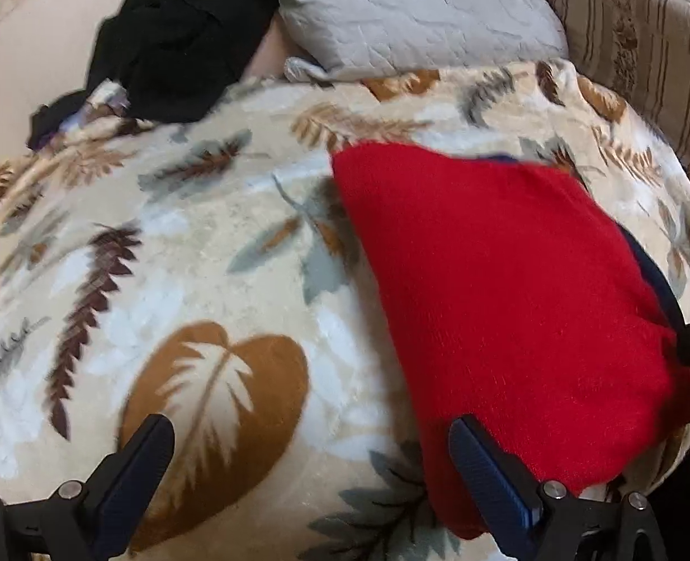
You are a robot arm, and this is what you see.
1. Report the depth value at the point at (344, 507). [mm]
~138 mm
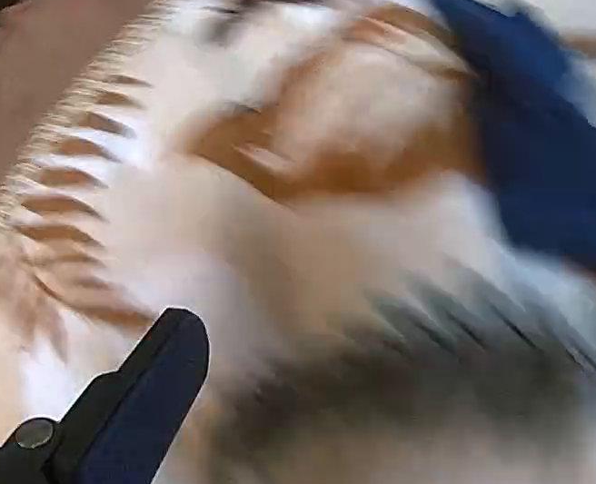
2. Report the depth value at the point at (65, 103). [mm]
~277 mm
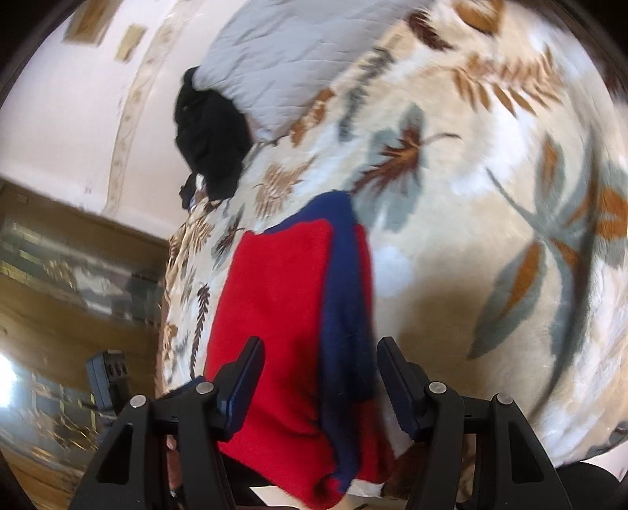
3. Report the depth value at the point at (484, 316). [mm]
~114 mm
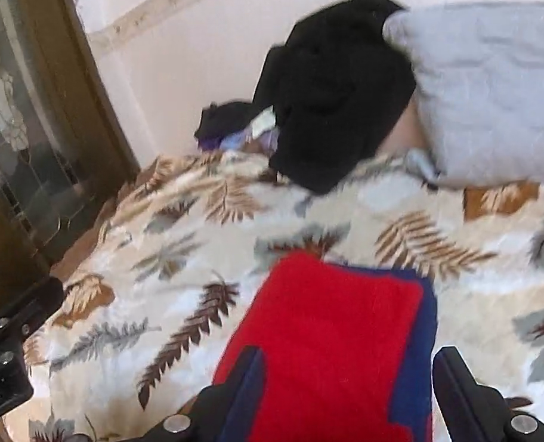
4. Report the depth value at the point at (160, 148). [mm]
~1486 mm
